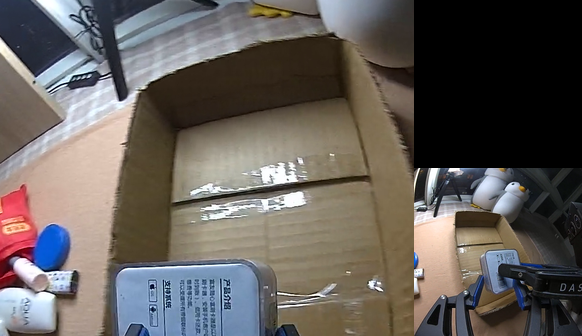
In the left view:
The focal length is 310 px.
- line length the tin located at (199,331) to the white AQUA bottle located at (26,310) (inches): 9.3
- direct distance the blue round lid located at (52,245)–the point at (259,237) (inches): 8.3
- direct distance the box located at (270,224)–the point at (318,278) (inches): 2.0
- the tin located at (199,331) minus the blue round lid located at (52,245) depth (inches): -7.4
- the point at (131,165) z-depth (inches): 8.7
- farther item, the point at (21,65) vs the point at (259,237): point at (21,65)
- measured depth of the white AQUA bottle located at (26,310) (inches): 9.6
